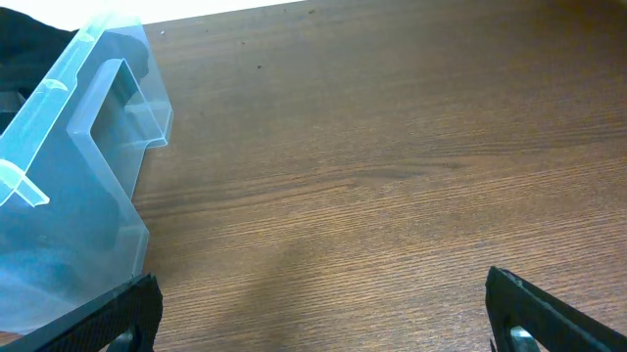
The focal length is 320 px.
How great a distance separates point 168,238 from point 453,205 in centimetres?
22.7

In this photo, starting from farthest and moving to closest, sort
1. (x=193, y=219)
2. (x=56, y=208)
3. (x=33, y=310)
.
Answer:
(x=193, y=219)
(x=33, y=310)
(x=56, y=208)

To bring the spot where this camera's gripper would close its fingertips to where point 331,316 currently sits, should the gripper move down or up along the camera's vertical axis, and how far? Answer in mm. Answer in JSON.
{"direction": "down", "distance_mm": 57}

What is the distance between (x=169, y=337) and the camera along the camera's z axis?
0.202 meters

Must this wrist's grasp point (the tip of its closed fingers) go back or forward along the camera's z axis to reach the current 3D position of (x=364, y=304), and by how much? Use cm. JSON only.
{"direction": "forward", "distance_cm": 11.3}

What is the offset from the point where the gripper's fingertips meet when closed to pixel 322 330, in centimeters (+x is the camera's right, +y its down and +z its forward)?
(0.8, 6.3, 10.4)

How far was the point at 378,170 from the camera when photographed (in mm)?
282

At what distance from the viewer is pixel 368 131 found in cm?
31.6

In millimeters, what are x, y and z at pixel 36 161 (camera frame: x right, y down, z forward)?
(-133, -6, 153)

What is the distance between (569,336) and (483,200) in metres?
0.211

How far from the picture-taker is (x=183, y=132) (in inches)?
13.20

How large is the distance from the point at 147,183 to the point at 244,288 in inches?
5.72

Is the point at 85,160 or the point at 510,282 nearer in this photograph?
the point at 510,282

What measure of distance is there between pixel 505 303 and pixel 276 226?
18.6 cm

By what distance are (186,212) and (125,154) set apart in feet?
0.242

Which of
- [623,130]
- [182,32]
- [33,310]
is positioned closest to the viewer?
[33,310]

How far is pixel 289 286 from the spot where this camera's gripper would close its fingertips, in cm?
13.2

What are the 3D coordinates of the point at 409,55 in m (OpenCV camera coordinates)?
(0.126, -0.153, 0.404)

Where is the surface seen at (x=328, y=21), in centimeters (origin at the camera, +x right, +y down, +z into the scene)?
(2.8, -23.7, 48.7)

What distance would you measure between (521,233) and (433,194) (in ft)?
0.221

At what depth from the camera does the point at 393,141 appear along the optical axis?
305 mm

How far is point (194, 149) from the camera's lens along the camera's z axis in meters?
0.317

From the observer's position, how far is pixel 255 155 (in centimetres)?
30.5

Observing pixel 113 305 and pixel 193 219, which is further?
pixel 193 219

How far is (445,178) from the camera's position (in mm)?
271

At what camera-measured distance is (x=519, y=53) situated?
391 millimetres
